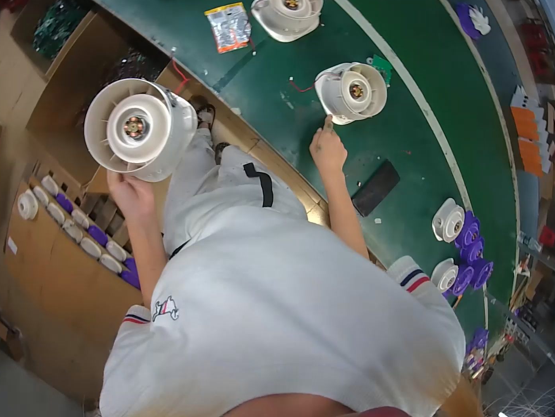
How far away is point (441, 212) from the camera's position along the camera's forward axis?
27.14 inches

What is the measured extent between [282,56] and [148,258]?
1.603ft

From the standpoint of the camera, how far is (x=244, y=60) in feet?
1.498

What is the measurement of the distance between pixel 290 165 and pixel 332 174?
0.126 meters

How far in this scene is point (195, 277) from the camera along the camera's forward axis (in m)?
0.199

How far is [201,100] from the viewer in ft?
3.371

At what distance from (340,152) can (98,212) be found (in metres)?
1.258

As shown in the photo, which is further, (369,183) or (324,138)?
(369,183)

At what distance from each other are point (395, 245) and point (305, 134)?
45.4cm

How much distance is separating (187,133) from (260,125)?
23.8cm

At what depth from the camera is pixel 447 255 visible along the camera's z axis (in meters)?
0.801

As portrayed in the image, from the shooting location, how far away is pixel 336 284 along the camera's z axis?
0.632ft

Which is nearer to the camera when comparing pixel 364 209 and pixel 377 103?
pixel 377 103

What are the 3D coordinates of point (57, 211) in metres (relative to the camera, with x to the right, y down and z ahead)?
(-1.116, 0.032, 0.865)

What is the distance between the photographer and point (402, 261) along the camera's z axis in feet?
0.935

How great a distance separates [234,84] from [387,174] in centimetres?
45.4

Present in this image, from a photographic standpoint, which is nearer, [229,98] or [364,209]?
[229,98]

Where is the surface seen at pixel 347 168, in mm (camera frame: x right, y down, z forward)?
(176, -99, 592)

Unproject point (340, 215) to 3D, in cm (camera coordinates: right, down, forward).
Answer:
(11.8, 1.3, 44.3)

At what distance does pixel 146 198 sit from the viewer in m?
0.323

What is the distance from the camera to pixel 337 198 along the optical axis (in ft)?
1.470
